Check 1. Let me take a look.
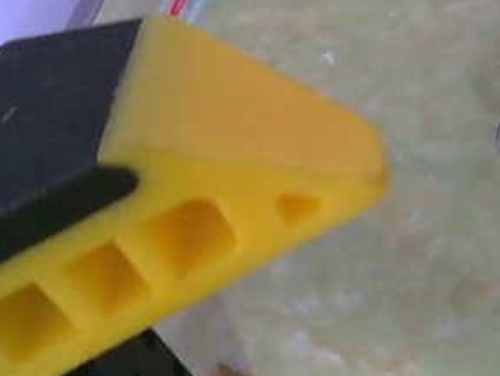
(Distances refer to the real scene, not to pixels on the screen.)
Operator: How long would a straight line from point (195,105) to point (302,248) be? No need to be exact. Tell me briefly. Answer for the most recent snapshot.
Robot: roughly 30 centimetres
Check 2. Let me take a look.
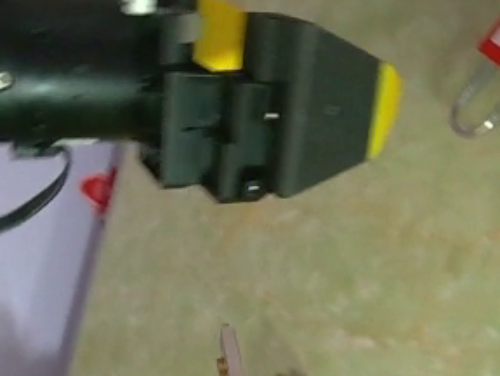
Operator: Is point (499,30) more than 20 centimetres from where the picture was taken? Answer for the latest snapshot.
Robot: Yes
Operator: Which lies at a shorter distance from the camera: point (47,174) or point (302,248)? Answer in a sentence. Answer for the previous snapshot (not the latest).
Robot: That's point (47,174).
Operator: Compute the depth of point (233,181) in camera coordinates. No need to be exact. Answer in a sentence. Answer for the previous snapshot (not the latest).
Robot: Its depth is about 8 centimetres.
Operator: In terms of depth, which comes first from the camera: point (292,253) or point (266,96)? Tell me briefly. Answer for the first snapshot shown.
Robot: Looks like point (266,96).
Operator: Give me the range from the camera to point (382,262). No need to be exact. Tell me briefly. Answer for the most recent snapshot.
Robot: About 40 centimetres from the camera.
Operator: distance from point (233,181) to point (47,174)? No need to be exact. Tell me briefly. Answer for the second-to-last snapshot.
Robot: Looks like 2 centimetres.
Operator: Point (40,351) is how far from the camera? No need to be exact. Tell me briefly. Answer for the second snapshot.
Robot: About 77 centimetres from the camera.
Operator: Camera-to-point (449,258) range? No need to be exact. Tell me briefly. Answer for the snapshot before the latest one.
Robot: Somewhere near 32 centimetres.
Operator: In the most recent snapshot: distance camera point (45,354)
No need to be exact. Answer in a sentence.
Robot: The depth is 78 centimetres.
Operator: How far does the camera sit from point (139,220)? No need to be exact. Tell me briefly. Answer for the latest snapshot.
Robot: Maybe 67 centimetres.
